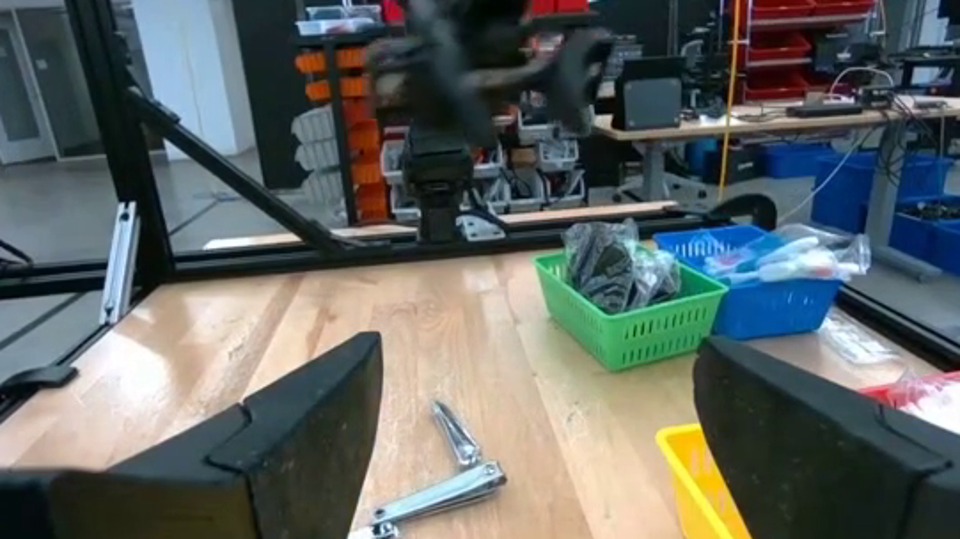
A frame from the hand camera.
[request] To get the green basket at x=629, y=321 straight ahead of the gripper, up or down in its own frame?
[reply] Down.
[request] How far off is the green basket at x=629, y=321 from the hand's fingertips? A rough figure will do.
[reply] 34 cm.
